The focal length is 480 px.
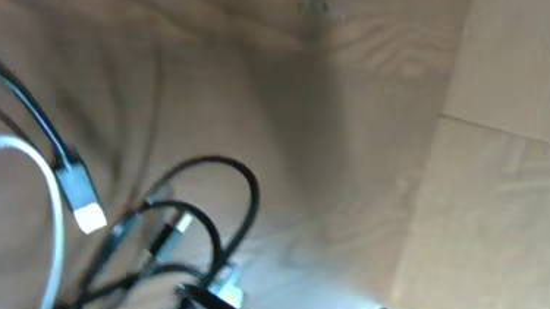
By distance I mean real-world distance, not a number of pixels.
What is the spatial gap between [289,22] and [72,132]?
19.1cm

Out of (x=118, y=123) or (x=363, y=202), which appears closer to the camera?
(x=118, y=123)

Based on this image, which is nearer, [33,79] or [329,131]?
[33,79]

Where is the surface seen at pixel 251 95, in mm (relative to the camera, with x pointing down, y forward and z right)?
(-43, 362, -16)

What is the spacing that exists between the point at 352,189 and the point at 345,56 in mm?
189

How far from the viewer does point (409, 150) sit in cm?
74.9

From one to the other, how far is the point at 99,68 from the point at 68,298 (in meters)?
0.13

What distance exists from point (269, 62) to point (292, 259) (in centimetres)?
22.6

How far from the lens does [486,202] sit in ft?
2.66

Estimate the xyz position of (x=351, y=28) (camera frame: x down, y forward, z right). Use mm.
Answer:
(-121, 463, 75)

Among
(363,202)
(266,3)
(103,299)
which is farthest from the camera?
(363,202)

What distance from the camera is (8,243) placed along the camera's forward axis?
0.783 feet

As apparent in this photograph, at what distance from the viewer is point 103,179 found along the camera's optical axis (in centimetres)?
27.3

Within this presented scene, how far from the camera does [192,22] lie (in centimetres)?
29.4

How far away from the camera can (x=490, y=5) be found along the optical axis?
784 mm

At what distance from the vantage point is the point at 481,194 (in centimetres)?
81.3

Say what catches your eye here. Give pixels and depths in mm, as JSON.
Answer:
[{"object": "white plug", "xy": [88, 214], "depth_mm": 271}]

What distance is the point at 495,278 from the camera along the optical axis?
81.1cm
